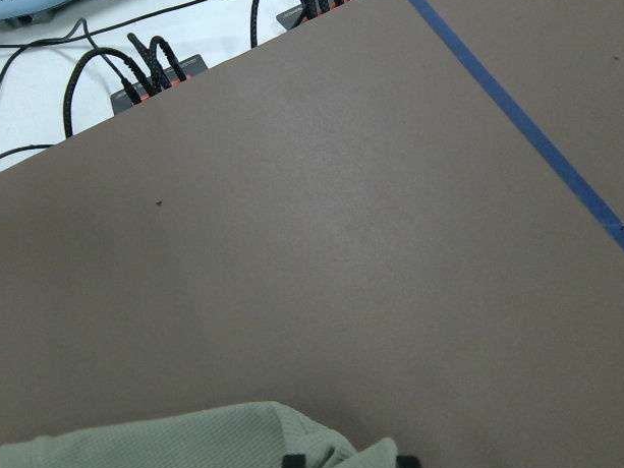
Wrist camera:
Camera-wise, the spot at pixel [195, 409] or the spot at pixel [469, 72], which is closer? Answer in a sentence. That's the spot at pixel [195, 409].
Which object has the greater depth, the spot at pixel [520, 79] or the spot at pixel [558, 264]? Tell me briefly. Looks like the spot at pixel [520, 79].
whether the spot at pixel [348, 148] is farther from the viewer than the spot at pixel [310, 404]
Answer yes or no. Yes
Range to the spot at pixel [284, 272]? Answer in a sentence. I'd estimate 0.261 m.
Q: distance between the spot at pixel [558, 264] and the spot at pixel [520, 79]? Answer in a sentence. It comes to 0.121 m.
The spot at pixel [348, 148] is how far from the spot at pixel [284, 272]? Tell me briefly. Looks like 0.087 m.
